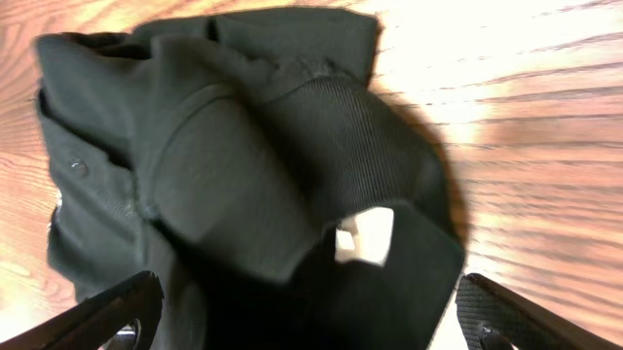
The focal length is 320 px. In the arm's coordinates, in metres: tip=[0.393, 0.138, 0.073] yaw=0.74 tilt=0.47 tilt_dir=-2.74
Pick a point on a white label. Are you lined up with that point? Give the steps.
White label: pixel (365, 233)
Where the gripper would land: (374, 204)
Offset right in the picture ≈ -0.004 m
Offset up in the picture ≈ -0.018 m
Picture right, in the arm's axes = (cos(yaw), sin(yaw)) = (cos(0.74), sin(0.74)) = (0.738, 0.674)
Picture up, in the arm's axes = (-sin(yaw), cos(yaw)) = (-0.674, 0.738)
Move = offset right · picture right + offset up · picture up = -0.004 · (0.738, 0.674) + (-0.018) · (-0.674, 0.738) = (0.009, -0.016) m
New position = tip + move = (0.393, 0.138) + (0.009, -0.016) = (0.402, 0.122) m
Distance to move = √(0.009² + (-0.016)²) = 0.018 m
Lined up (within 0.02 m)? 0.018 < 0.02, so yes
